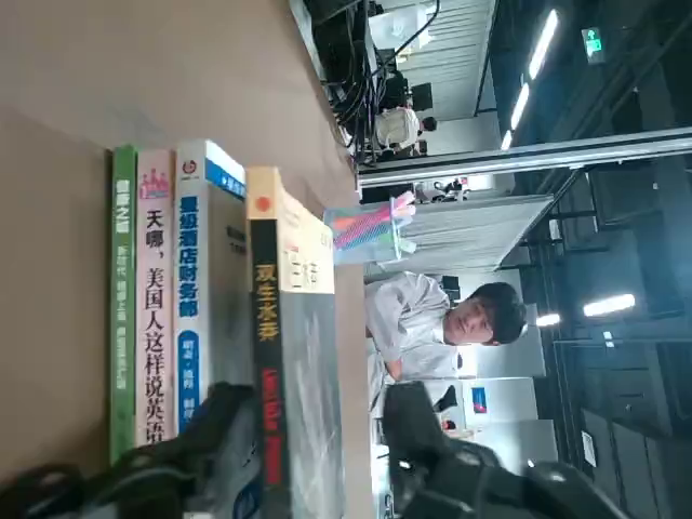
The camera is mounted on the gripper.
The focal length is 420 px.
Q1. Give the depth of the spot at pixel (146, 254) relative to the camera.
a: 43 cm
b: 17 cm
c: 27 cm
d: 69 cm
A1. b

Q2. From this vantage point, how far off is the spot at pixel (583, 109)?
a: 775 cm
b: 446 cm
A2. b

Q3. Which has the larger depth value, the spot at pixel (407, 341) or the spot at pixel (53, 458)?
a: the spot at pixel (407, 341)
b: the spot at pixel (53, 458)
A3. a

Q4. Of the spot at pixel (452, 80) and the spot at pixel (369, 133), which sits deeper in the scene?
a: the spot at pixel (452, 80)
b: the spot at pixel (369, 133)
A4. a

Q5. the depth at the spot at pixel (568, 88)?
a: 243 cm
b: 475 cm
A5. b

